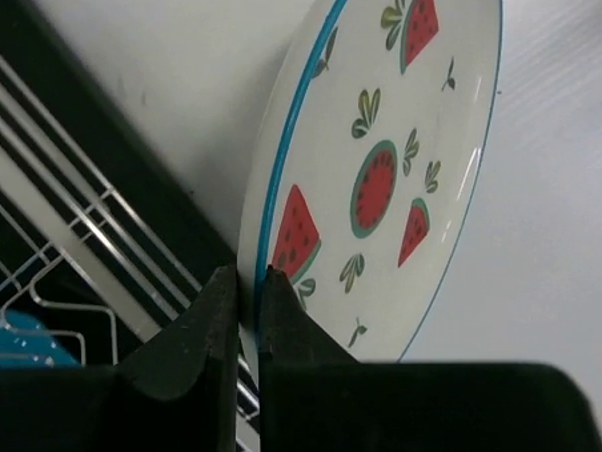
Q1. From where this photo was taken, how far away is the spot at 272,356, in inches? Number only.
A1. 3.3

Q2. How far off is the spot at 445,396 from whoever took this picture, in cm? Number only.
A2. 3.3

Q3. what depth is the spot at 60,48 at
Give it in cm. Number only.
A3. 31.0

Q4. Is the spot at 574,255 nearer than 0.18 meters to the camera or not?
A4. No

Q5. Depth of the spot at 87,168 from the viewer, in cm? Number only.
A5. 31.2

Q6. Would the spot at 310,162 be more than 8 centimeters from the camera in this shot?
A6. Yes

